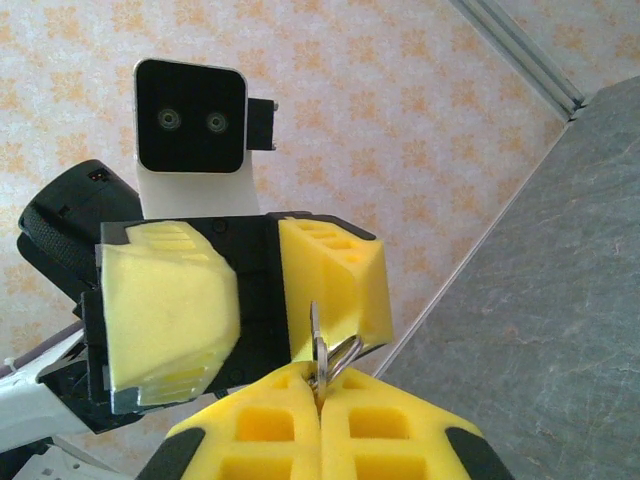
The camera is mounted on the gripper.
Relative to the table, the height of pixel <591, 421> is zero millimetres.
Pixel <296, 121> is three hundred fifty millimetres above the table.
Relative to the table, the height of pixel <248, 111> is three hundred thirty-seven millimetres.
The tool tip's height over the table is two hundred seventy-one millimetres.
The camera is three hundred nine millimetres above the table.
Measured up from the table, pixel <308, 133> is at three hundred twenty-one millimetres.
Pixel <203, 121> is three hundred forty-seven millimetres above the table.
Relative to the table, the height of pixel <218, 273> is three hundred seven millimetres.
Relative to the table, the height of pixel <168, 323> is three hundred eight millimetres.
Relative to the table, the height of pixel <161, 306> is three hundred twelve millimetres.
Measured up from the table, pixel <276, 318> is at two hundred seventy-six millimetres.
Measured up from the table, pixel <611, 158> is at zero millimetres.
